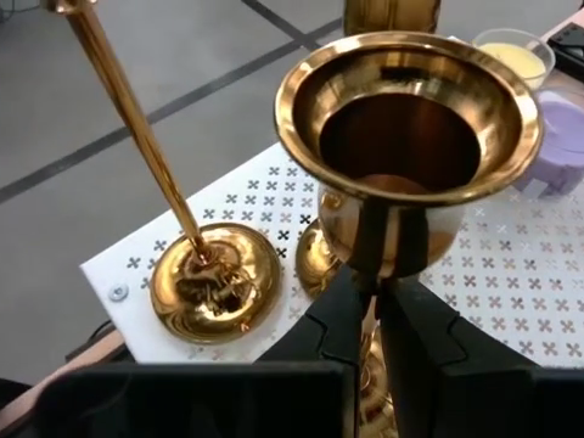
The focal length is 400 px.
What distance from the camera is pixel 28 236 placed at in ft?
5.28

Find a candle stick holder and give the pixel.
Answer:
[409,145]

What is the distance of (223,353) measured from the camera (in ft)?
0.61

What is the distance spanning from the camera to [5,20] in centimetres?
251.6

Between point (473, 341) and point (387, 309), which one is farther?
point (387, 309)

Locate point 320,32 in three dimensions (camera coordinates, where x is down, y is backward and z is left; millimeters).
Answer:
(-1046, -2206, -165)

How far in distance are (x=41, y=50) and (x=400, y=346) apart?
2.81 m

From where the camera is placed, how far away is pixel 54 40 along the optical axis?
236.4 centimetres

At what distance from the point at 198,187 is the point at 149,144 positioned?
1.57m

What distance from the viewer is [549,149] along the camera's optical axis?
20.6 cm

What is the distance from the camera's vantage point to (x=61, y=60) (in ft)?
7.40

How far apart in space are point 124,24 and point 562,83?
2.52 meters

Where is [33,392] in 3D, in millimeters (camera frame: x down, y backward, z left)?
(141, -338, 208)

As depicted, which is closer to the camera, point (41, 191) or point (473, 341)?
point (473, 341)

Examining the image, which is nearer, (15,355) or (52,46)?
(15,355)

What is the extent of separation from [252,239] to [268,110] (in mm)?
1762

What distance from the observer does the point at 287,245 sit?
21.6 cm

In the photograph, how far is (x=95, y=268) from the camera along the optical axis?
21.9 cm
